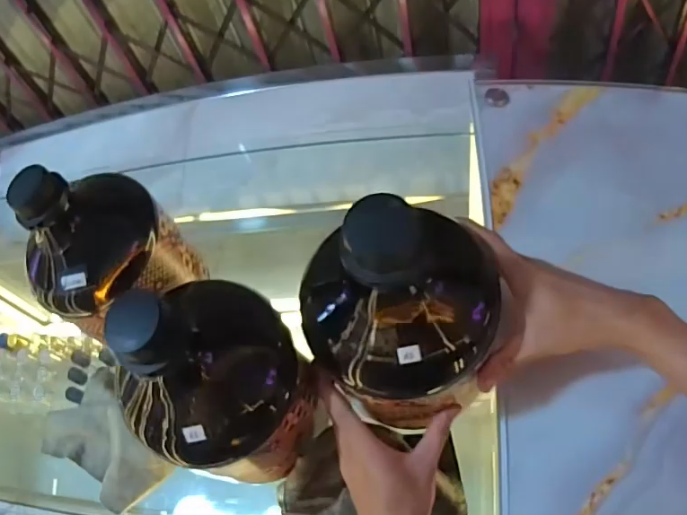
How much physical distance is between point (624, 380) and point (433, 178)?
24.02 inches

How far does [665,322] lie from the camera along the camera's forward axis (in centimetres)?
35.9

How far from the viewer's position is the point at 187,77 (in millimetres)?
1305

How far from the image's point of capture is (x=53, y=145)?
42.15 inches

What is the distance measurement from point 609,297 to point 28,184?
0.459m

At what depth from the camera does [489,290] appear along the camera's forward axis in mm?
385

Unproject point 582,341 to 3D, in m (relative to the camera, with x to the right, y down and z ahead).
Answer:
(0.176, 0.059, 0.379)

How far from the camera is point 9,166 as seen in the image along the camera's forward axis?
3.621ft

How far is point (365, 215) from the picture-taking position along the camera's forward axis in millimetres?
317

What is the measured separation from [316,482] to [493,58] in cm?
97.5

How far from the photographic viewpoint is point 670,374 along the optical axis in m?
0.346

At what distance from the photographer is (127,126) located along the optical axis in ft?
3.403

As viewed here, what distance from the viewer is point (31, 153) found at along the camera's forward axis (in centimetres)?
108.9

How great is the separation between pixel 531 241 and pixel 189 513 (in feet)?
6.539

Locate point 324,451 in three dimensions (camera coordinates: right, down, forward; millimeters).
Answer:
(-18, 172, 472)

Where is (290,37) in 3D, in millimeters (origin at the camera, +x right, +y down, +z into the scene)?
(-125, -517, 1215)
